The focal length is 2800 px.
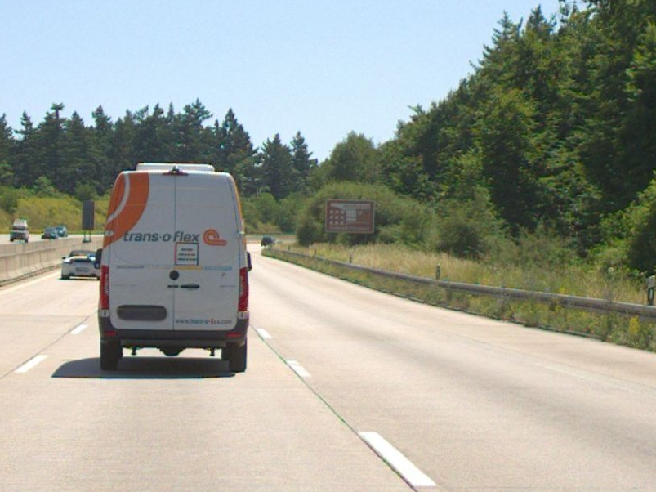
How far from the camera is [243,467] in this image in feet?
65.4

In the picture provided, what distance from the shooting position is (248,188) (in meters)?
34.6

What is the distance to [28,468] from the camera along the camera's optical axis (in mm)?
19617

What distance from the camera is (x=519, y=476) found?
64.4ft

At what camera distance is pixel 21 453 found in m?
21.3

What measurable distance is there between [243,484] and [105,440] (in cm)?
427

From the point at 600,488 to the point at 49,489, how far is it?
12.0 feet

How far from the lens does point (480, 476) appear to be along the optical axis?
1967cm

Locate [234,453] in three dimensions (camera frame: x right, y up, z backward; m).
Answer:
(-0.72, -1.59, -21.49)

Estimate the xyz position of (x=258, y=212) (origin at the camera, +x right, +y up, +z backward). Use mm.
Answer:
(-858, 409, -34619)

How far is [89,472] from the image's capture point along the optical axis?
64.1 feet

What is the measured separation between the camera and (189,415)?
26354mm

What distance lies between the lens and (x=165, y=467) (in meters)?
19.9

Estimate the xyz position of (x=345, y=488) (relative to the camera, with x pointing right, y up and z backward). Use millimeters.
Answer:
(112, -1574, -18330)
